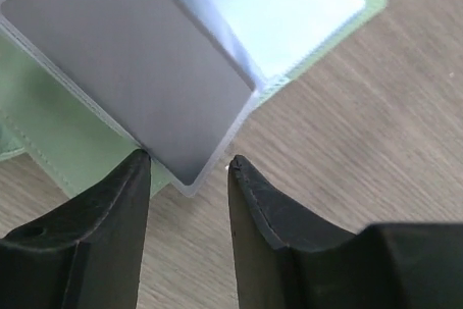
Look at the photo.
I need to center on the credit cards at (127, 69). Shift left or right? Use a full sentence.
With respect to the fingers, the credit cards at (127, 69) are located on the left.
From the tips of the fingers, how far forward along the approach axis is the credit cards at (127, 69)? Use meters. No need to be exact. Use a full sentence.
Only counting the approach direction, the credit cards at (127, 69) are forward of the fingertip plane by 0.03 meters.
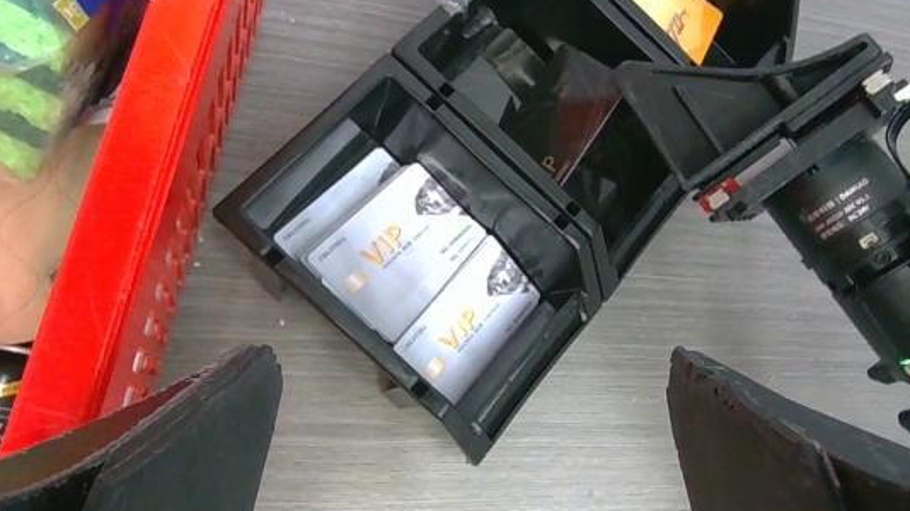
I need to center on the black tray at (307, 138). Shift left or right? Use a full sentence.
With respect to the fingers, the black tray at (307, 138) is located on the left.
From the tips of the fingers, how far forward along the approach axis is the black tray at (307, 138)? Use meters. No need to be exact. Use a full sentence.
Only counting the approach direction, the black tray at (307, 138) is forward of the fingertip plane by 0.17 meters.
